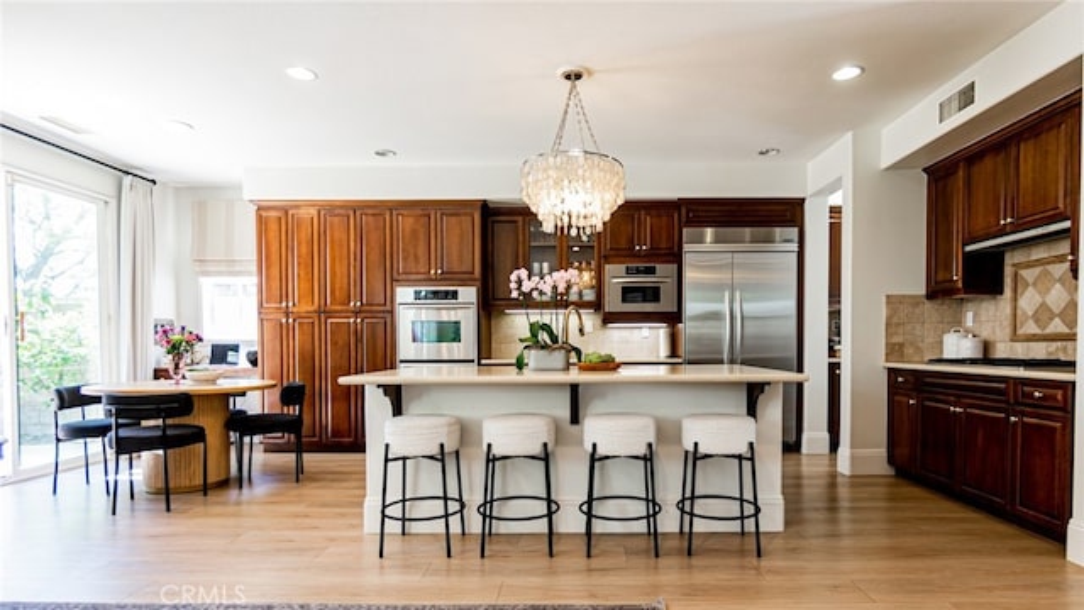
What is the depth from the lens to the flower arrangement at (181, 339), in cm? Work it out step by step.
Edges: (154, 339), (203, 339)
Physical span across the view: about 36.0 cm
Apparent span = 203 - 154 = 49 px
Focal length: about 610 px
Depth = focal length * physical span / apparent span = 610 * 36.0 / 49 = 448.2 cm
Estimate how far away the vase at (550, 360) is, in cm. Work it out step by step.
Edges: (526, 359), (569, 359)
Physical span across the view: about 24.5 cm
Apparent span = 569 - 526 = 43 px
Depth = focal length * physical span / apparent span = 610 * 24.5 / 43 = 347.6 cm
